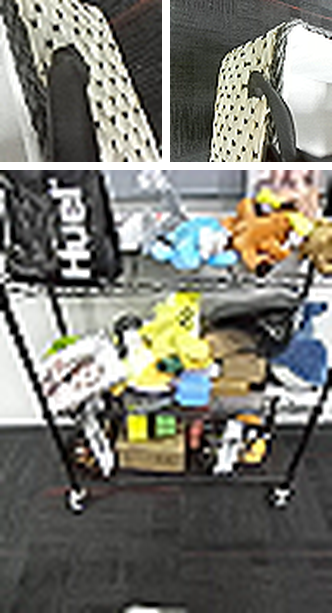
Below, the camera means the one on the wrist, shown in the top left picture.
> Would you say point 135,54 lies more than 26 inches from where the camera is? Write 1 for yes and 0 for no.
0
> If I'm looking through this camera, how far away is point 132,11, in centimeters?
50.6 centimeters
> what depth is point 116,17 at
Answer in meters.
0.516 meters
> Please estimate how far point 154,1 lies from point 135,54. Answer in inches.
3.7 inches
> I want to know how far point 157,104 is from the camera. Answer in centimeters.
51.6 centimeters
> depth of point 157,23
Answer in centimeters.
49.7 centimeters
